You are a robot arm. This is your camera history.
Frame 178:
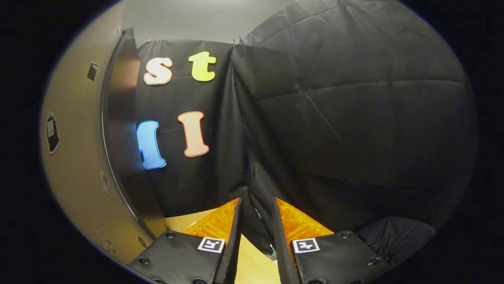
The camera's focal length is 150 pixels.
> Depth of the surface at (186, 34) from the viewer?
0.809 meters.
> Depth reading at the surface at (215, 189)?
0.991 meters.
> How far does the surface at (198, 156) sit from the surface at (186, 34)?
1.113 meters.
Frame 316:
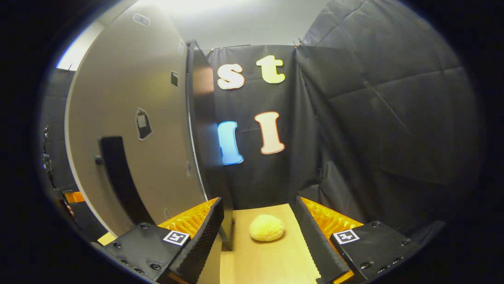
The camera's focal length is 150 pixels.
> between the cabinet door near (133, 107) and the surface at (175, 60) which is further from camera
The surface at (175, 60).
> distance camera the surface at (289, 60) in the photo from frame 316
1.033 meters.
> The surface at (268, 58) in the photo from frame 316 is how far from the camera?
1.025 meters.
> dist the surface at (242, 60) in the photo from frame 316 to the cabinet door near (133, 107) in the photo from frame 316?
1.065 meters.
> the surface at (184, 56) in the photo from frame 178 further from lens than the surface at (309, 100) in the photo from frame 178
Yes.
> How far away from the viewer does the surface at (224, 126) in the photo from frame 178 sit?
0.998 meters.
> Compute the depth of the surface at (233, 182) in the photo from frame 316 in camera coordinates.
0.959 meters.
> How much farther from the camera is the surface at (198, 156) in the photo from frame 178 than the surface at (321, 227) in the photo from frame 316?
0.825 meters.
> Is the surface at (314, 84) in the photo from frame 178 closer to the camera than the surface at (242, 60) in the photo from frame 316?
Yes.
